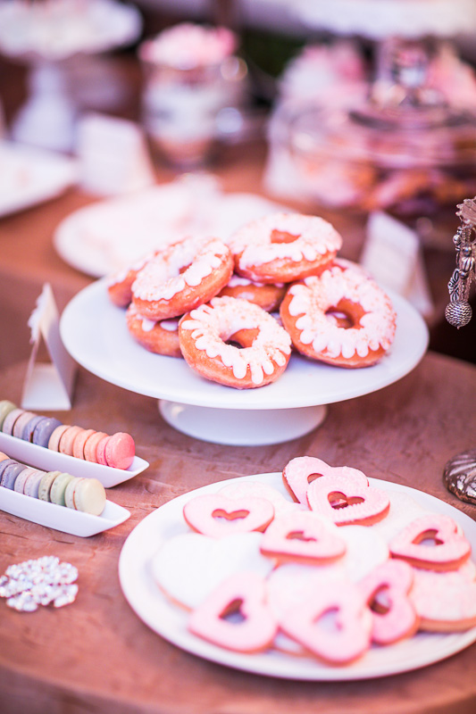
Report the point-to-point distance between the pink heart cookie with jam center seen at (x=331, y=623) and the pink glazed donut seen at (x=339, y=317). I'd say 30.4 cm.
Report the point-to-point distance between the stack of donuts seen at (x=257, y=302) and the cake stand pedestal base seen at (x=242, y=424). I'd say 10.6 cm.
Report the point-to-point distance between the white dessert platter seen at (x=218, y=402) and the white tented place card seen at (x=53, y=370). I'd say 23.3 cm.
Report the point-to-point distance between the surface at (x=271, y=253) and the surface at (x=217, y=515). I'd say 23.2 cm.
